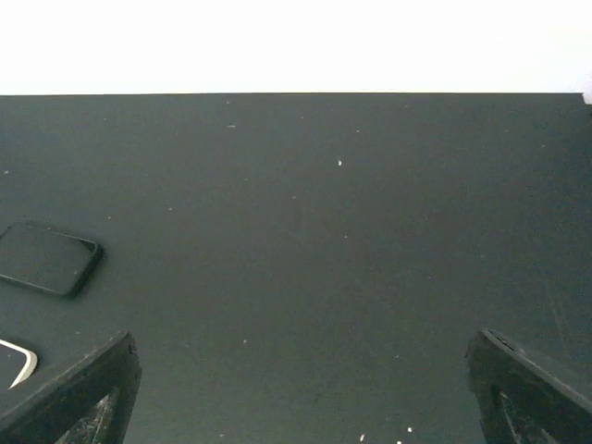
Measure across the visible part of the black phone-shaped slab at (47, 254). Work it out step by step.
Actual size ≈ 7.9 cm
Opposite edges: (37, 291), (55, 231)
Size in the image = √((55 − 37)² + (291 − 231)²) = 63 px
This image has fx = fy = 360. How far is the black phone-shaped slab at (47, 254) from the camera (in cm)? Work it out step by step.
Depth = focal length × actual size / size in the image = 360 × 7.9 / 63 = 45.1 cm
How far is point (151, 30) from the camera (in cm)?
52.1
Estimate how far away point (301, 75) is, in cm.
54.2
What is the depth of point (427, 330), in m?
0.34
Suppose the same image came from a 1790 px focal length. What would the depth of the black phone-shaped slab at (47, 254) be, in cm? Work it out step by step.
Depth = focal length × actual size / size in the image = 1790 × 7.9 / 63 = 224.5 cm
